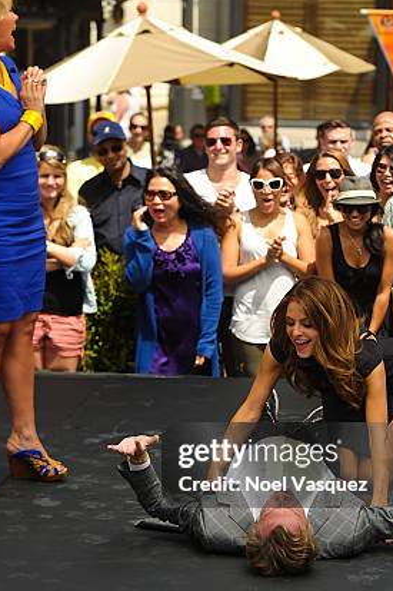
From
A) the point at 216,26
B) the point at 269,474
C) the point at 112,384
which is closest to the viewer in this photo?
the point at 269,474

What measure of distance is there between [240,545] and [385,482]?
0.46 m

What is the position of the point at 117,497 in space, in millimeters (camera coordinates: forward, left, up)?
(5142, 254, -650)

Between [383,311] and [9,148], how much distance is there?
1914mm

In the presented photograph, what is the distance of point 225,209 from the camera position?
23.2 ft

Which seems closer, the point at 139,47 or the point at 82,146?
the point at 139,47

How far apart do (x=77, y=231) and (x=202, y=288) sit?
686 millimetres

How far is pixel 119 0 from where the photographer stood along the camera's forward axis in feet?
55.7

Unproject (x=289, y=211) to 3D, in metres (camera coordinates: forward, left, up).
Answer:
(7.24, -0.42, 0.38)

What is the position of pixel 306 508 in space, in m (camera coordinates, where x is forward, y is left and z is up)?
(4.43, -0.31, -0.59)

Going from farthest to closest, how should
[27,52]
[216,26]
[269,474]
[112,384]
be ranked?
[216,26]
[27,52]
[112,384]
[269,474]

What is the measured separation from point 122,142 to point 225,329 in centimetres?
135

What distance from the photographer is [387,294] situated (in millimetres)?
6198

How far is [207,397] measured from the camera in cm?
646

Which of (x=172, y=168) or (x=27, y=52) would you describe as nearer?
(x=172, y=168)

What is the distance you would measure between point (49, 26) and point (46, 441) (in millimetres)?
10239

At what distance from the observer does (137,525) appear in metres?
4.82

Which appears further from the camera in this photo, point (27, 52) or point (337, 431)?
point (27, 52)

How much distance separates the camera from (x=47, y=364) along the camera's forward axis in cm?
730

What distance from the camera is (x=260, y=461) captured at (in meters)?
4.49

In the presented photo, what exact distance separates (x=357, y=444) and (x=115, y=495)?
980mm

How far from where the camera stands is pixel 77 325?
728 cm

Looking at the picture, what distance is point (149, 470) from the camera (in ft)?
14.9
